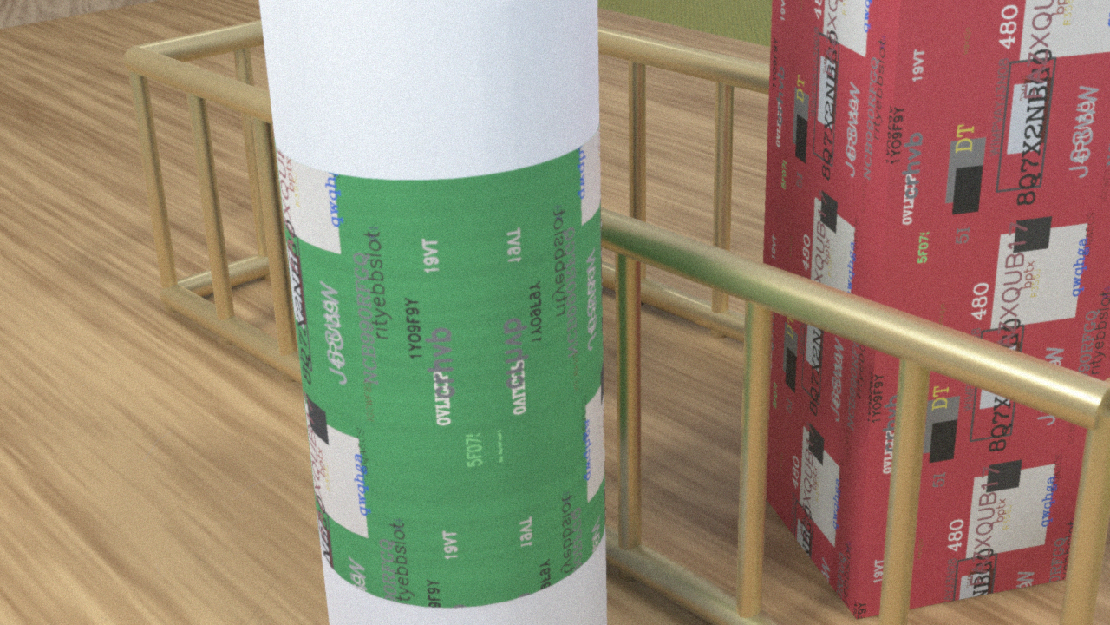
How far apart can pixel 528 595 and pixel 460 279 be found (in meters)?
0.09

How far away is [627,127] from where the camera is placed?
0.83 metres

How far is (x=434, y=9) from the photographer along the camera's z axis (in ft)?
0.96

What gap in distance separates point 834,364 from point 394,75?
0.533 ft

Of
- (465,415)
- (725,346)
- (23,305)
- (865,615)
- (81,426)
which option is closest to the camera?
(465,415)

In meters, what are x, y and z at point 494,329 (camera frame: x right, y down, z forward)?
(-0.013, 0.004, 0.324)

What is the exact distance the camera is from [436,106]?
301mm

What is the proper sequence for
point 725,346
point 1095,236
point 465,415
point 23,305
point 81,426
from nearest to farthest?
point 465,415 → point 1095,236 → point 81,426 → point 725,346 → point 23,305

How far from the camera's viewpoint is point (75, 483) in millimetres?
489

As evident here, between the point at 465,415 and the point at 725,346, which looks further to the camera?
the point at 725,346

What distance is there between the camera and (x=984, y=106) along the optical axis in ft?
1.16

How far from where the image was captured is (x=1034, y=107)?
1.169ft

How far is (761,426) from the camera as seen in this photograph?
369mm

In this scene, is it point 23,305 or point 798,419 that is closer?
point 798,419

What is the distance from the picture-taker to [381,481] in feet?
1.12

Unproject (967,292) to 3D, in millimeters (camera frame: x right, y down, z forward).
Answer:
(106, -5, 373)

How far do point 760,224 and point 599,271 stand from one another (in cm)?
35.2

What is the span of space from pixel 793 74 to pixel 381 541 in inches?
6.70

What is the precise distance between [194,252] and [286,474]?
21.8 cm

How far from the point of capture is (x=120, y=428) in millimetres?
523

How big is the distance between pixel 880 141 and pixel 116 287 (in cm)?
39.7

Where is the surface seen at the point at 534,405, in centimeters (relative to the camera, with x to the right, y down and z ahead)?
(-0.5, 2.2, 33.7)

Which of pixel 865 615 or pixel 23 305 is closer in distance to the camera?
pixel 865 615
